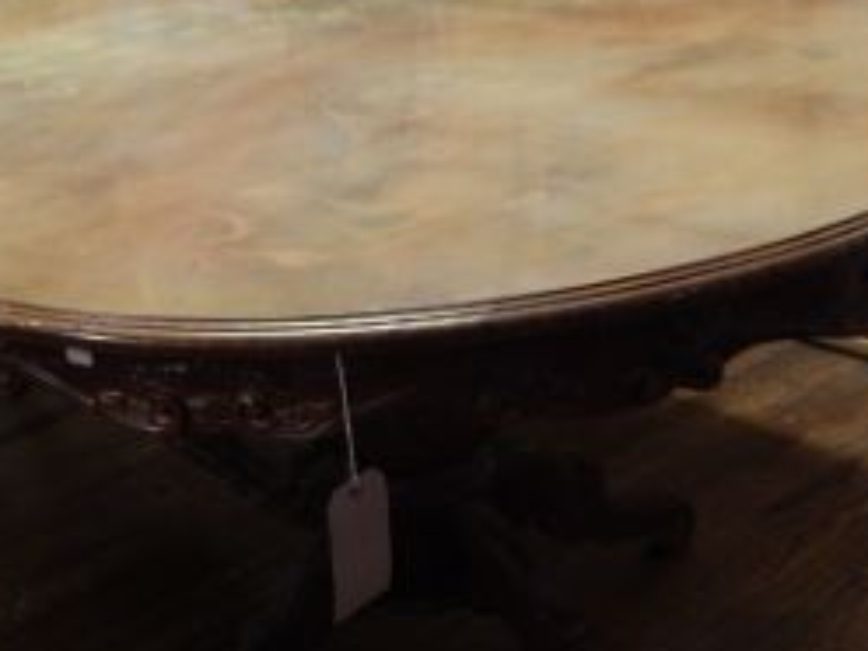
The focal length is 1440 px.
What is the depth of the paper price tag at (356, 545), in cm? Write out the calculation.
Endpoints: (356, 473), (365, 609)
Physical span ≈ 12.8 cm
Span in the image = √((365 − 356)² + (609 − 473)²) = 136 px
Depth = focal length × physical span ÷ span in the image = 1440 × 12.8 ÷ 136 = 135.5 cm
